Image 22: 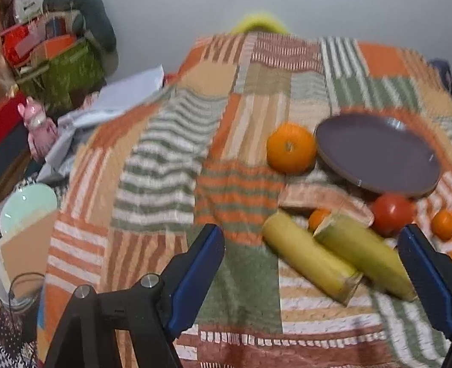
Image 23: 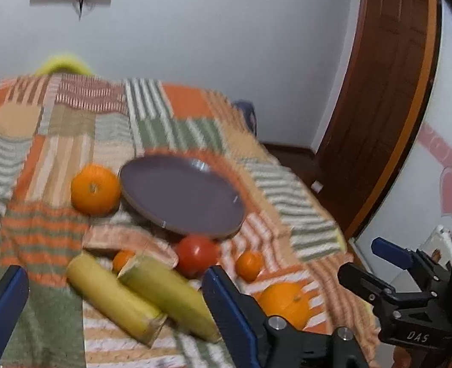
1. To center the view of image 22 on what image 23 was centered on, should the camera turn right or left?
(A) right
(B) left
A
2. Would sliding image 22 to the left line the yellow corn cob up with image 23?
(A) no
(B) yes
B
